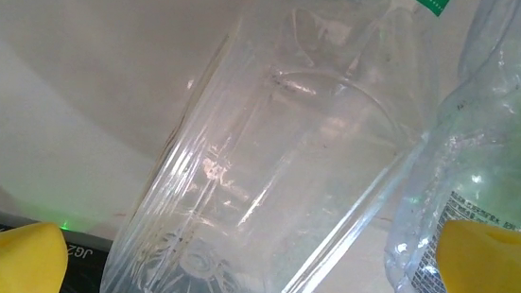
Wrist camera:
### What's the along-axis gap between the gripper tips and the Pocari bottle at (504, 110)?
Approximately 5.2 cm.

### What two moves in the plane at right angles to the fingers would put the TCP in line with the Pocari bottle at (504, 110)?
Right: 9.4 cm, up: 1.1 cm.

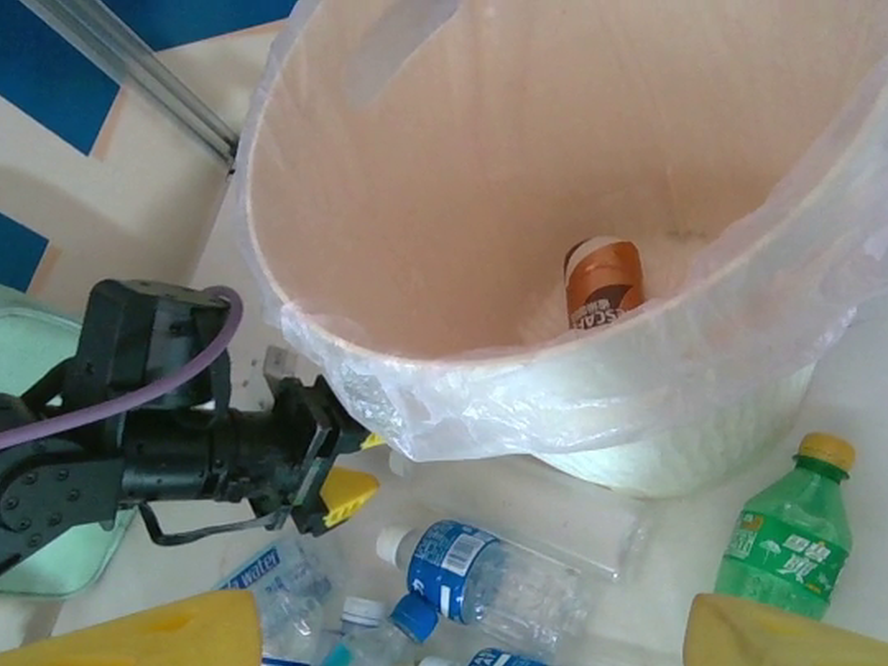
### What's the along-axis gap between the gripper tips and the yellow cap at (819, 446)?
Approximately 26.3 cm.

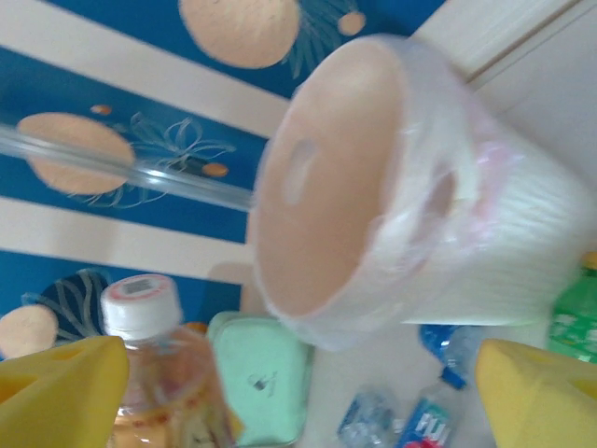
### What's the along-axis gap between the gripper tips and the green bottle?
Approximately 18.8 cm.

